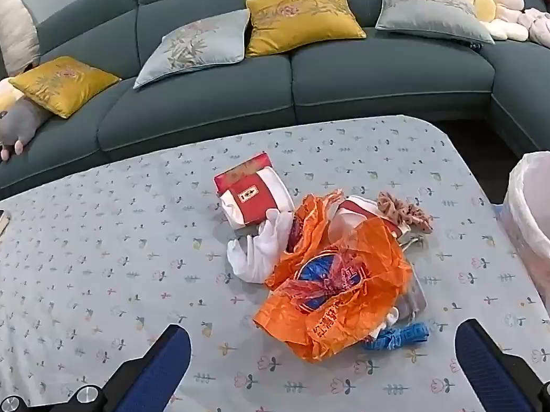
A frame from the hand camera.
Which half of the photo should I crop off to remove the brown scrunchie, right or left?
=> right
If the camera had to face the brown scrunchie squarely, which way would it rotate, left or right?
=> right
